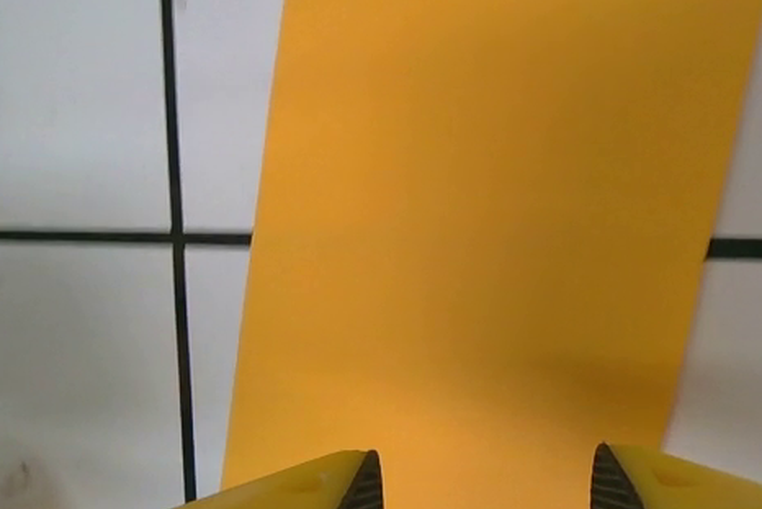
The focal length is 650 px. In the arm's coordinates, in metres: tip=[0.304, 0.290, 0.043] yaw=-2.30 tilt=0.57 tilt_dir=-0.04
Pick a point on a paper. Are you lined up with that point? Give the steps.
Paper: pixel (507, 171)
Spot straight below the gripper: (551, 417)
Error right in the picture ≈ -0.007 m
Error up in the picture ≈ 0.047 m
Picture right, in the arm's axes = (cos(yaw), sin(yaw)) = (cos(-2.30), sin(-2.30)) = (-0.666, -0.746)
Picture up, in the arm's axes = (-sin(yaw), cos(yaw)) = (0.746, -0.666)
Move = error right × picture right + error up × picture up = -0.007 × (-0.666, -0.746) + 0.047 × (0.746, -0.666) = (0.040, -0.026) m
New position = tip + move = (0.304, 0.290) + (0.040, -0.026) = (0.344, 0.264) m
Length of the move = √(0.040² + (-0.026)²) = 0.048 m
Lined up (within 0.02 m)? 0.048 ≥ 0.02, so no
